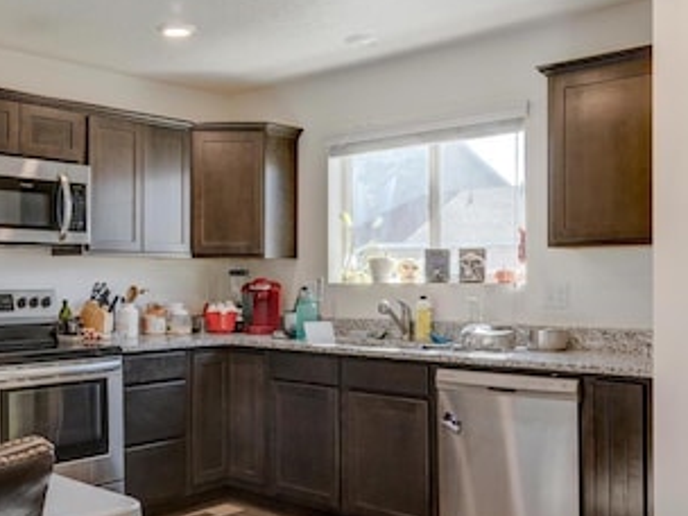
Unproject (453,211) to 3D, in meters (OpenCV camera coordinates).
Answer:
(0.57, -0.25, 4.35)

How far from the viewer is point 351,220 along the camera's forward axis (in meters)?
4.76

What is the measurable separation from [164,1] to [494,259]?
211 cm

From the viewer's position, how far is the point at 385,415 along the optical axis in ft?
12.1

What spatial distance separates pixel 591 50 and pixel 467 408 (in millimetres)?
1767

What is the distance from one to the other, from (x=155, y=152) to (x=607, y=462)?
2.83m

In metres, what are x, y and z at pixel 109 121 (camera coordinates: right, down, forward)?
(-1.31, -0.77, 4.17)

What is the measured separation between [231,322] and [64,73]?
1810 mm

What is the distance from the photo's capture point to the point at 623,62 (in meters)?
3.38

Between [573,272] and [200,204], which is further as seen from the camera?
[200,204]

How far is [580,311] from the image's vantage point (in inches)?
151

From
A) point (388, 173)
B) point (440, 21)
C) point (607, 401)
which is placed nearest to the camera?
point (607, 401)

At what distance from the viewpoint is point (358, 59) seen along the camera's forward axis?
447cm

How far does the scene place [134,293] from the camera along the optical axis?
14.9 ft

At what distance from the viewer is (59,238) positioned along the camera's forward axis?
3.83 m

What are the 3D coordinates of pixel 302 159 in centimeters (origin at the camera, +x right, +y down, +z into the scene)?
(-28, -63, 493)

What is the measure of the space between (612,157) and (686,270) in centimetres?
66

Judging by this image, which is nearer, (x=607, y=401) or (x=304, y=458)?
(x=607, y=401)

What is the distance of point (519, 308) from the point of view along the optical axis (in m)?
4.04

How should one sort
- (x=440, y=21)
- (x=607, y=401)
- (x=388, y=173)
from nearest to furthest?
(x=607, y=401) < (x=440, y=21) < (x=388, y=173)

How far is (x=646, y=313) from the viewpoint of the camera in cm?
365

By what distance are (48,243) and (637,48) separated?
2812mm

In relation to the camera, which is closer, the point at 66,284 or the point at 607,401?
the point at 607,401
